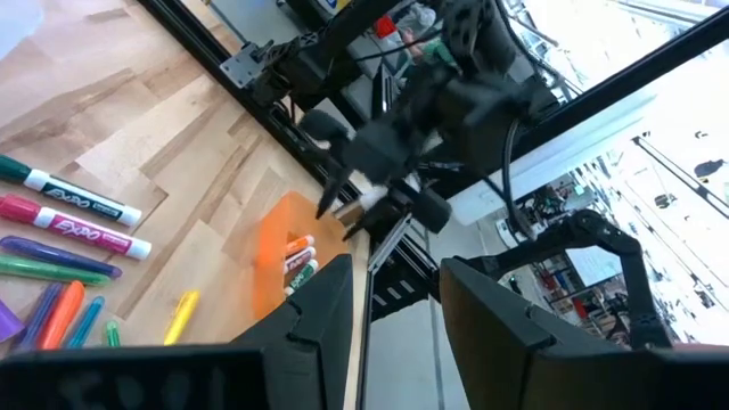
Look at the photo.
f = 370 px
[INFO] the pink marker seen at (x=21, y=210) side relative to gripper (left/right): left
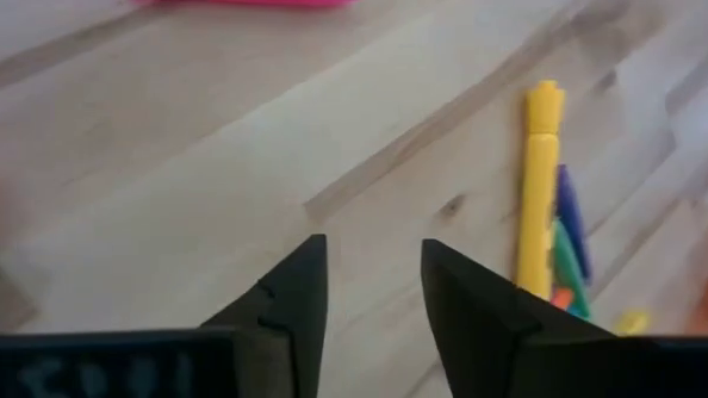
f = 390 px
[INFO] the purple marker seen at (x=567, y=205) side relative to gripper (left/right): right
